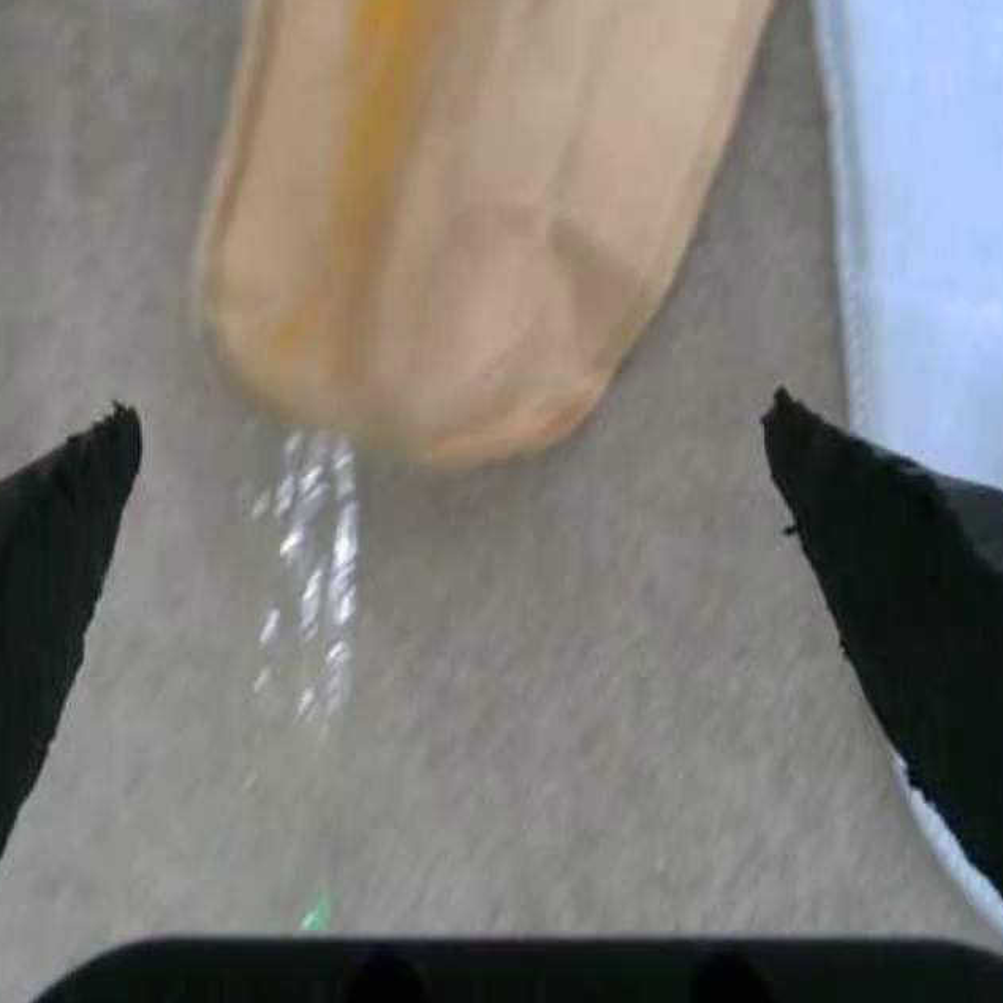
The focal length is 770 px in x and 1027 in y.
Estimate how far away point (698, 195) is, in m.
0.196
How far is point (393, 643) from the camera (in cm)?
24.8
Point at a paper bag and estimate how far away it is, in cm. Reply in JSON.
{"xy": [488, 133], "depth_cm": 16.3}
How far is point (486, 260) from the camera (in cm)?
17.1
